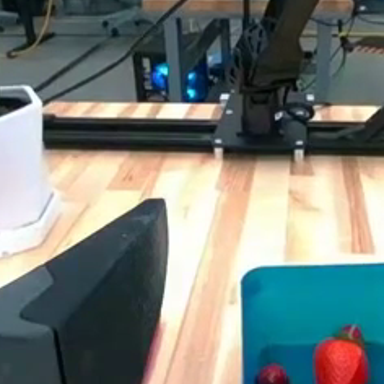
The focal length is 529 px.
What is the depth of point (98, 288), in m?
0.069
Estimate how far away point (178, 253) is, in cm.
52.4
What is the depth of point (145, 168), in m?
0.698
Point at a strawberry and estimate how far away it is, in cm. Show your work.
Position in the image: (340, 363)
Endpoints: (316, 372), (368, 372)
Span in the image = 368 − 316 = 52 px
Real span ≈ 3.5 cm
Distance from the camera = focal length × real span / span in the image = 529 × 3.5 / 52 = 35.6 cm
